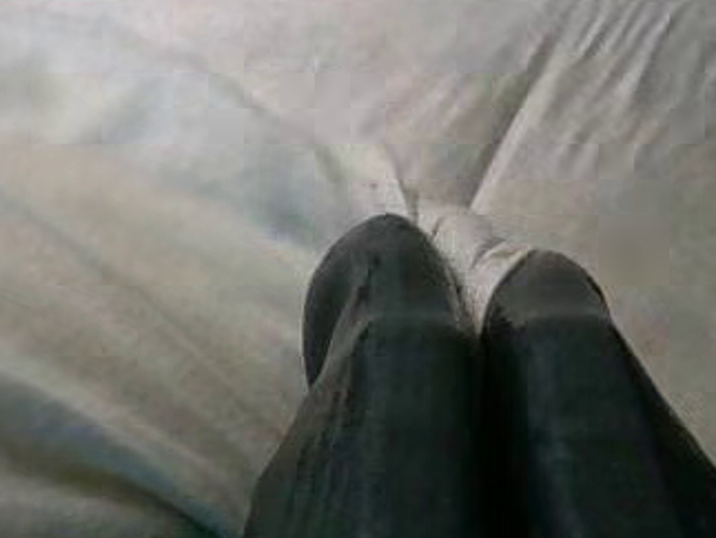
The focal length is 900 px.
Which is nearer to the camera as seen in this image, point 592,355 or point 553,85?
point 592,355

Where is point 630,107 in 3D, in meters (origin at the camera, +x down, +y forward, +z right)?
(-0.157, 0.857, 0.266)

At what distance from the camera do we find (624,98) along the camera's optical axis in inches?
34.06

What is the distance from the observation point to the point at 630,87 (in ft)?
2.876

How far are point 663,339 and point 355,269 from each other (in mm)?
615

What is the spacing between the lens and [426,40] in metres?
0.926

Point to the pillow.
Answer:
[422, 191]

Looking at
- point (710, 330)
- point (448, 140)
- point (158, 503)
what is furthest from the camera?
point (448, 140)

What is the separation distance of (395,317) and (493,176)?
28.60 inches

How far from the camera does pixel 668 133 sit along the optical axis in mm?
829

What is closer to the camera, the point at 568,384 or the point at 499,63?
the point at 568,384

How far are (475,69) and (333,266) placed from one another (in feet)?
2.733

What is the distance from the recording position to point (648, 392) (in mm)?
66

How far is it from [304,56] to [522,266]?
2.752ft

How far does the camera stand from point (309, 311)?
3.70 inches

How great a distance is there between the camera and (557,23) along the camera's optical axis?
37.69 inches

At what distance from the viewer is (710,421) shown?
0.605m

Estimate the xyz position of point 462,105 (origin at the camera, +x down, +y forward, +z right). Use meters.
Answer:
(-0.157, 0.850, 0.101)
